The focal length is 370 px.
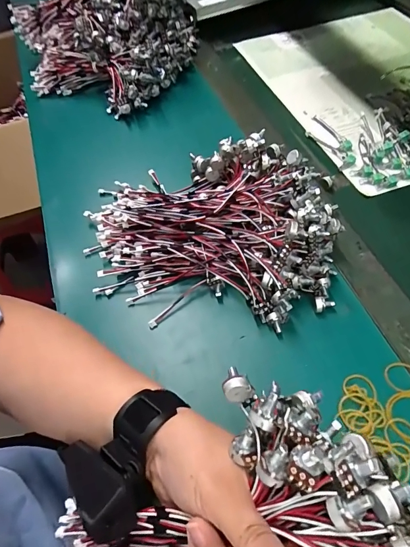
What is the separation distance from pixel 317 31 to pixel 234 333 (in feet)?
2.165

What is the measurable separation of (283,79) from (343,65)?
11.2cm

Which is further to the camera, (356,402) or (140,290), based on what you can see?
(140,290)

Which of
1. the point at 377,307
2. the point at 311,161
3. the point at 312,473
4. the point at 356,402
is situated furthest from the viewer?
the point at 311,161

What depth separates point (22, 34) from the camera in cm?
64.6

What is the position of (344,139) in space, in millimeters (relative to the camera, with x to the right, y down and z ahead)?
(199, -190, 525)

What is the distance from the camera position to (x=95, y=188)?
1.628 ft

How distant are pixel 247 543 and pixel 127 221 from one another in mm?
322

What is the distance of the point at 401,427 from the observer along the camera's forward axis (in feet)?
1.006

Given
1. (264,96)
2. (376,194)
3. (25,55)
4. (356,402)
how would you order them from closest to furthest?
1. (356,402)
2. (376,194)
3. (264,96)
4. (25,55)

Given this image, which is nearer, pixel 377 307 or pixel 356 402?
pixel 356 402

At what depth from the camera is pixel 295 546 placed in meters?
0.180

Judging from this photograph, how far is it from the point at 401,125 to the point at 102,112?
0.449 metres

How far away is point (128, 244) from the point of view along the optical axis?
40.9cm

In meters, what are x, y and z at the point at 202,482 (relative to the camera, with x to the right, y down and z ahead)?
(-0.001, 0.116, 0.201)

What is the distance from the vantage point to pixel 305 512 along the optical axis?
0.187m

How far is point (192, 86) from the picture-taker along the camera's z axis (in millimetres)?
610

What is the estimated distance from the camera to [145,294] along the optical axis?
40.2cm

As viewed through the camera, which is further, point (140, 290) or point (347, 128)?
point (347, 128)

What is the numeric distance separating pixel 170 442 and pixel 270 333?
174 millimetres

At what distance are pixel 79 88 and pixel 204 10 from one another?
0.267m

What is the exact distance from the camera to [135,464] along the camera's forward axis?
0.239 metres

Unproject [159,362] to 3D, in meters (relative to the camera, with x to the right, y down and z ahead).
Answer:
(-0.045, 0.088, 0.360)
